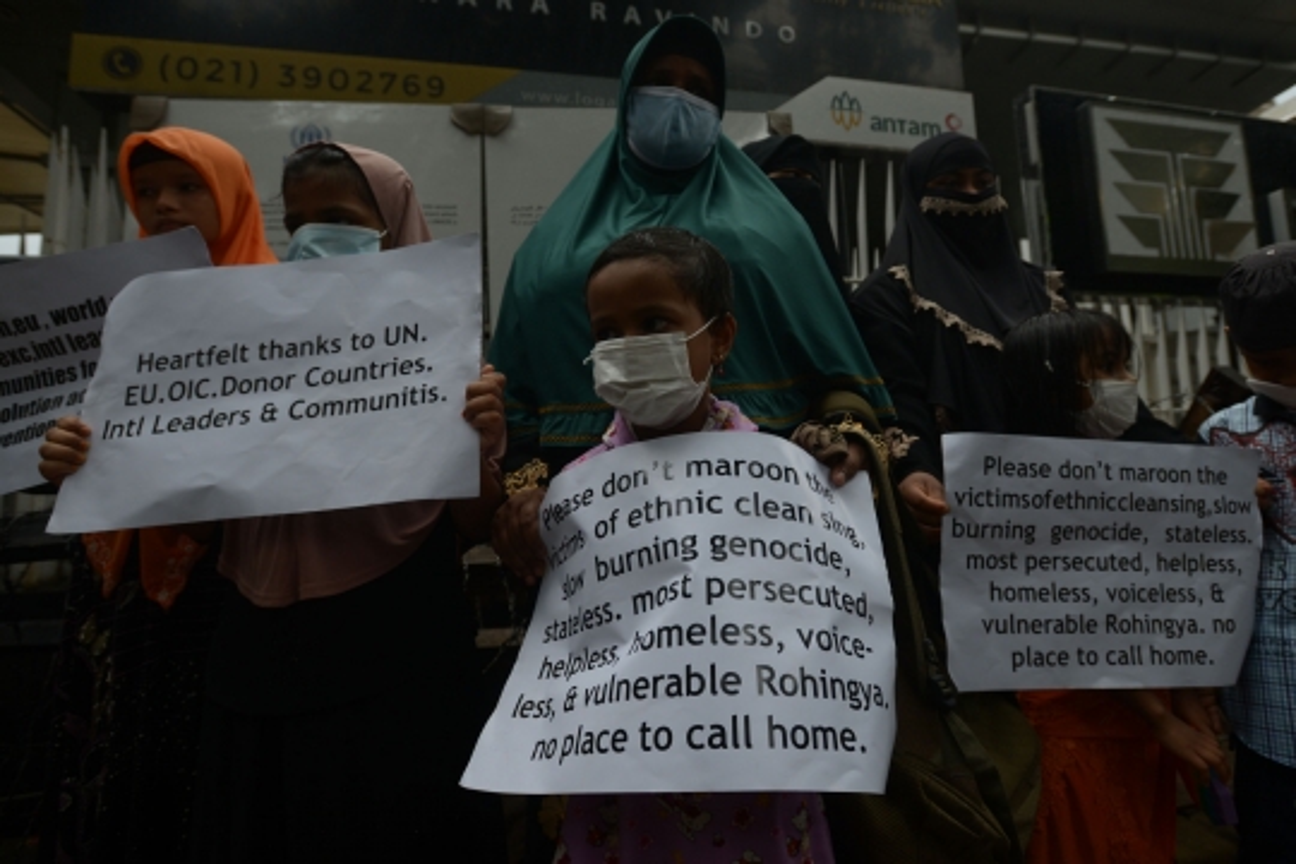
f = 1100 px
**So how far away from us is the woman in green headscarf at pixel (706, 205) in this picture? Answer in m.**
1.40 m

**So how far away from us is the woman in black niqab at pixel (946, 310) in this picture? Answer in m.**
1.56 m

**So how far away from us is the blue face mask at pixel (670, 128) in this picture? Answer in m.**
1.42 m

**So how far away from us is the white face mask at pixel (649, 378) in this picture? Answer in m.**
1.10 m

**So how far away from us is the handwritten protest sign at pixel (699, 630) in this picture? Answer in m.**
0.99 m

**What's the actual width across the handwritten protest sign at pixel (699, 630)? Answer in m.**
0.44 m

